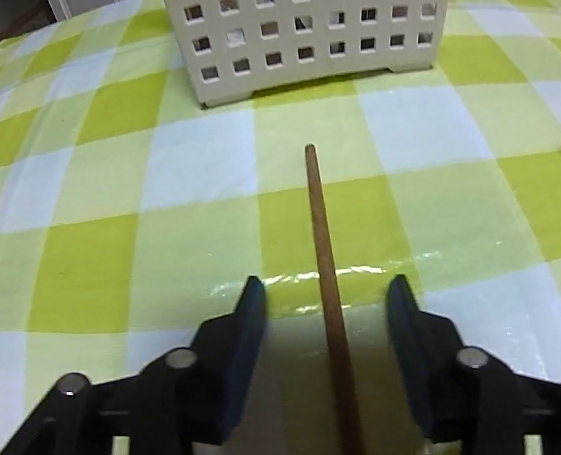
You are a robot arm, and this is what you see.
Which of these is closer to the viewer: the point at column 100, row 259 or the point at column 278, row 354? Tell me briefly. The point at column 278, row 354, it seems.
Checking: how far is the point at column 242, row 369 from my camera right now? Tell me briefly. Close to 8.9 cm.
How far are the point at column 278, row 354 and the point at column 313, row 333 from each other? Tell me briefly. It's about 1.5 cm.
How far away from the viewer does the point at column 307, row 209 sit? Tell me briefly. That's 15.8 cm.
The point at column 52, row 48 — depth? Tell me briefly. It's about 29.9 cm away.
Find the distance between the point at column 313, row 333 and the camera. Tell me briefly. The point at column 313, row 333 sits about 13.0 cm away.
What depth would a depth sensor at the camera report for the point at column 43, row 292? Tell me briefly. I'd say 15.4 cm.
